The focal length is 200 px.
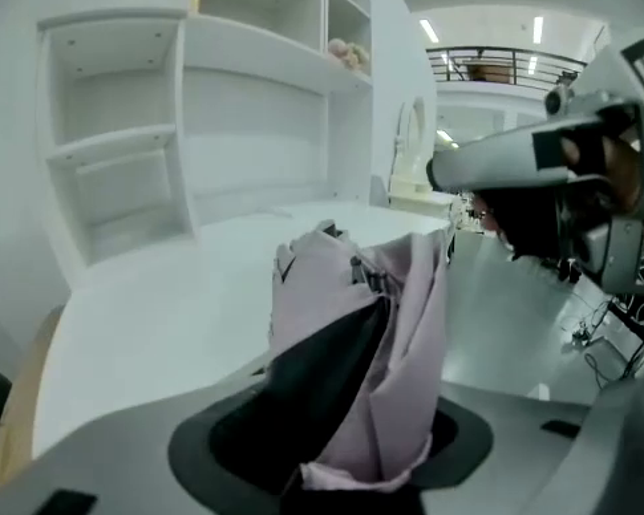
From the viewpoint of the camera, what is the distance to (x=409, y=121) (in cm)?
131.7

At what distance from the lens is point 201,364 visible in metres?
0.14

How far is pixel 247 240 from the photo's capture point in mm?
426

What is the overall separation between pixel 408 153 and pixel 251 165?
1263 millimetres

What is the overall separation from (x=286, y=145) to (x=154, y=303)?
2.418ft

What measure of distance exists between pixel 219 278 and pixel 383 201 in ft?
4.06

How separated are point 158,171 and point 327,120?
2.370 feet

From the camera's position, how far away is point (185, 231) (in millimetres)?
482

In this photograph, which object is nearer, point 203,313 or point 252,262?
point 203,313

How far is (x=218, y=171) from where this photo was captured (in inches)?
23.49

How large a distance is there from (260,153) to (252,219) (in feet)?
0.90

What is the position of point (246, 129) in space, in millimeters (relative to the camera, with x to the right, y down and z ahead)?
(-260, -446, 614)

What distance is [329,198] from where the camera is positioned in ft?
3.19

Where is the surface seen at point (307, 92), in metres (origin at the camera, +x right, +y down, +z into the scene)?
(-0.064, -0.701, 0.723)

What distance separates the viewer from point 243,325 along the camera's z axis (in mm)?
187

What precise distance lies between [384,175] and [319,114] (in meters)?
0.69

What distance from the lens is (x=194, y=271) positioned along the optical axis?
0.29 meters

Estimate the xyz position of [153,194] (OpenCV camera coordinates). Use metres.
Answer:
(-0.481, -0.188, 0.470)

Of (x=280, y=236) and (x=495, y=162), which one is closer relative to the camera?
(x=495, y=162)

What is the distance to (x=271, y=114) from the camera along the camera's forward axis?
65.7 cm

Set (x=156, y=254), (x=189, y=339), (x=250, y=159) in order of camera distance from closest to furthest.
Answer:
(x=189, y=339) < (x=156, y=254) < (x=250, y=159)

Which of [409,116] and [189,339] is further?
[409,116]

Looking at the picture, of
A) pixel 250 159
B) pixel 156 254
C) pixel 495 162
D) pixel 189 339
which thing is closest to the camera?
pixel 495 162
